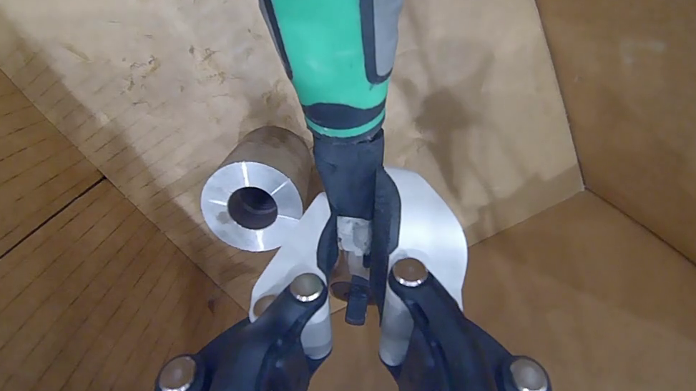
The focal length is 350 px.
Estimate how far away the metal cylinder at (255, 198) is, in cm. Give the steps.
Physical size ≈ 5.9 cm
Edge pixels: (221, 240), (303, 141)
Size in pixels = √((303 − 221)² + (240 − 141)²) = 129 px
Distance = focal length × physical size ÷ size in pixels = 350 × 5.9 ÷ 129 = 16.0 cm
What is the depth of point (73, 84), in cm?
15.4
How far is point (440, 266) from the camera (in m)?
0.091
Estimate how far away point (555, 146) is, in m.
0.196
